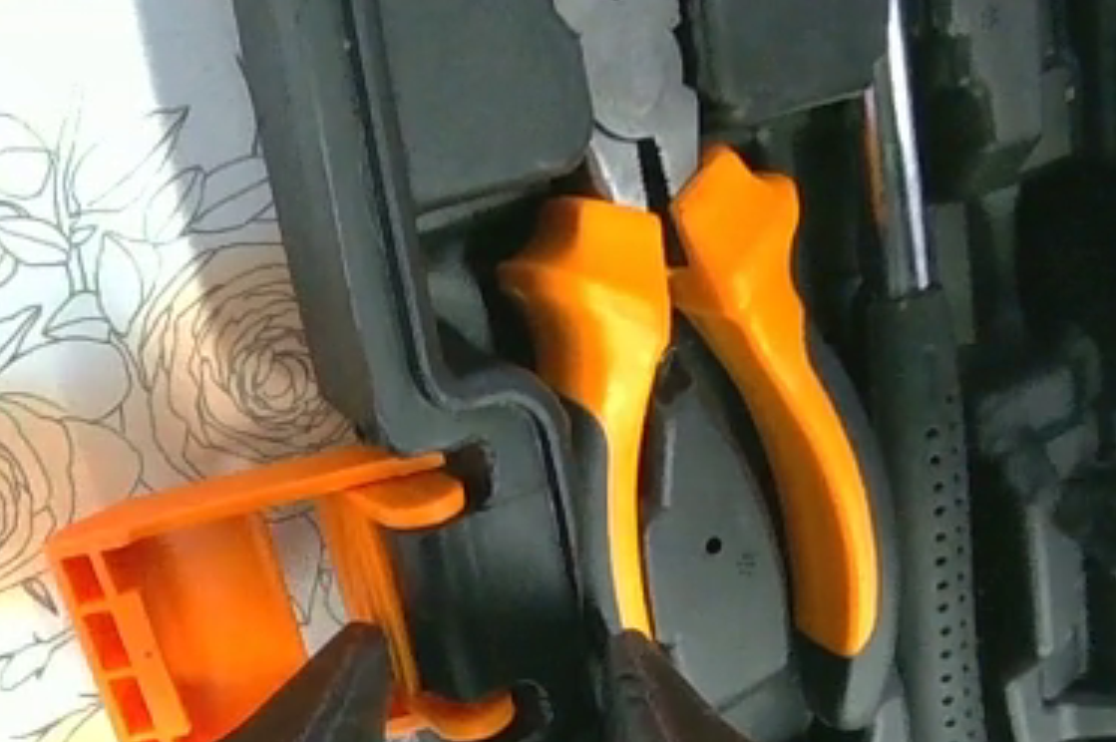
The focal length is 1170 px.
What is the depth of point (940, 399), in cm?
18.4
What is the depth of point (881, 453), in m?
0.183
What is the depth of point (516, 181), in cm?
13.5
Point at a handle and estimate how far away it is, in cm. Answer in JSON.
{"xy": [587, 285], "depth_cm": 14.3}
